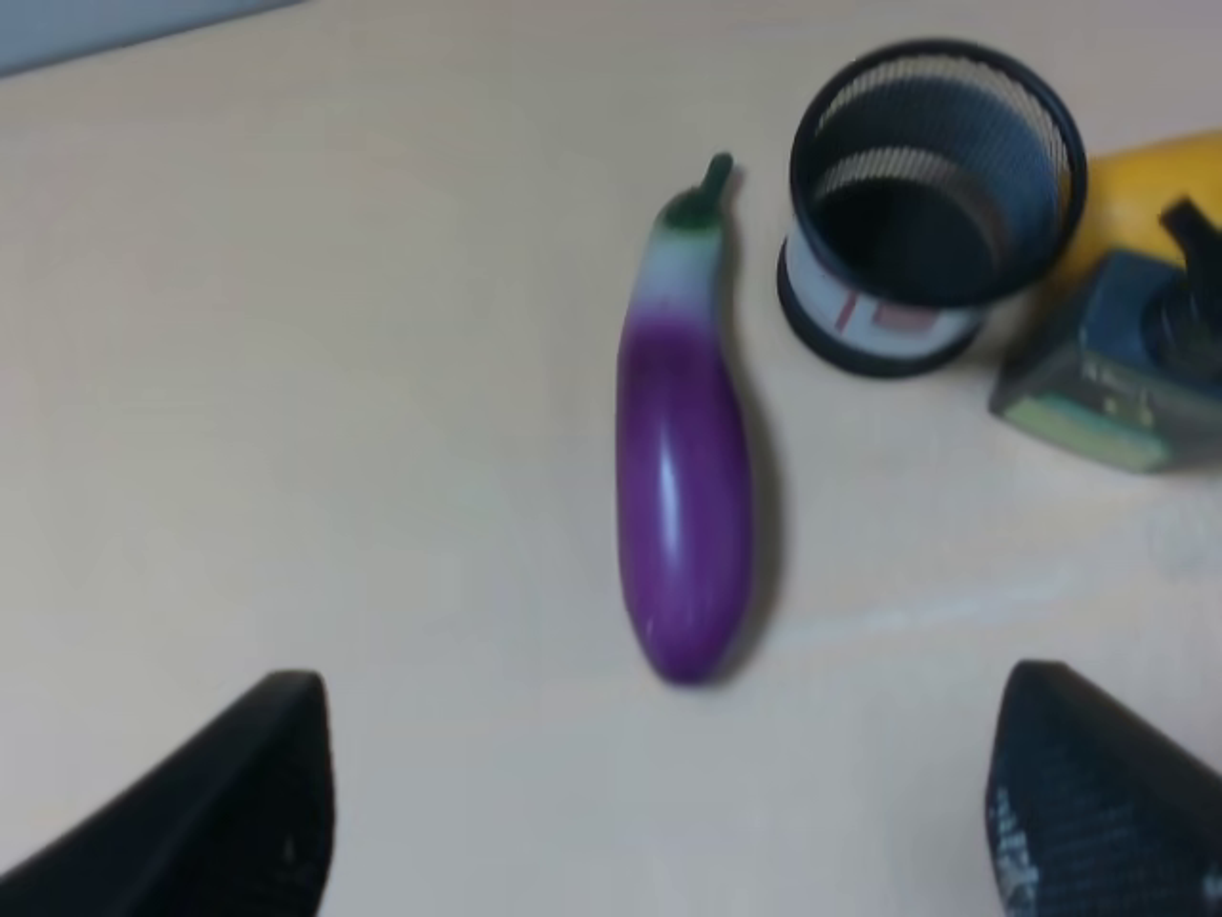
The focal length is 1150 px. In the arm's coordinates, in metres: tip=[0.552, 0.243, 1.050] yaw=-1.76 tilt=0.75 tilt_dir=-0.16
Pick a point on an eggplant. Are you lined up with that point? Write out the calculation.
Eggplant: pixel (682, 478)
Spot straight below the gripper: (649, 837)
Offset right in the picture ≈ 0.013 m
Offset up in the picture ≈ 0.115 m
Picture right, in the arm's axes = (cos(yaw), sin(yaw)) = (cos(-1.76), sin(-1.76)) = (-0.188, -0.982)
Picture up, in the arm's axes = (-sin(yaw), cos(yaw)) = (0.982, -0.188)
Move = offset right · picture right + offset up · picture up = 0.013 · (-0.188, -0.982) + 0.115 · (0.982, -0.188) = (0.110, -0.034) m
Target = tip + move = (0.552, 0.243) + (0.110, -0.034) = (0.662, 0.209) m
Length of the move = √(0.110² + (-0.034)²) = 0.115 m
Lined up (within 0.02 m)? 0.115 ≥ 0.02, so no
